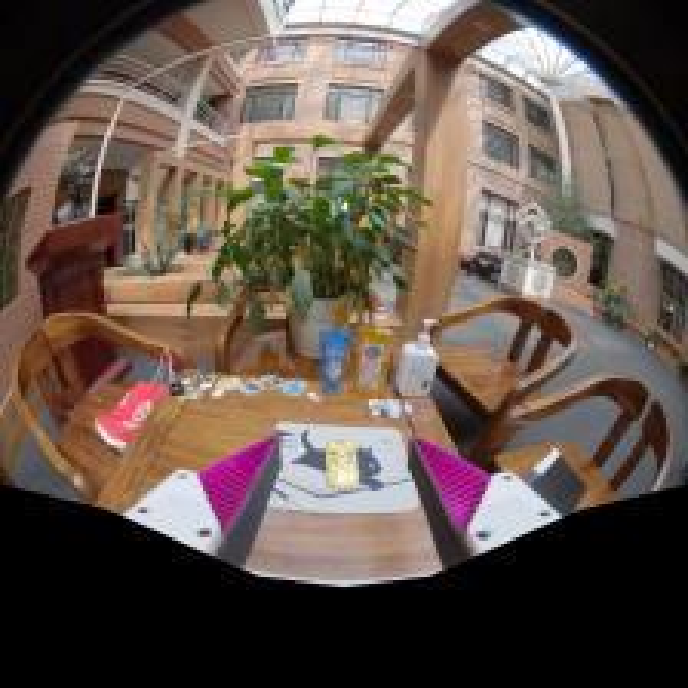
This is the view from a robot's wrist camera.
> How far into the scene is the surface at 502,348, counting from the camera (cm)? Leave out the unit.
237.5
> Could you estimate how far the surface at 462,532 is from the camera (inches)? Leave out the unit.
2.6
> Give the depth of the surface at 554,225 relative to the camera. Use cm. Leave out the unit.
566.3
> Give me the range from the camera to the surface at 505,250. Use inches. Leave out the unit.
264.0
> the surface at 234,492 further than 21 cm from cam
No.
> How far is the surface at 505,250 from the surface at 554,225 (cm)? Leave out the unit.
208.1
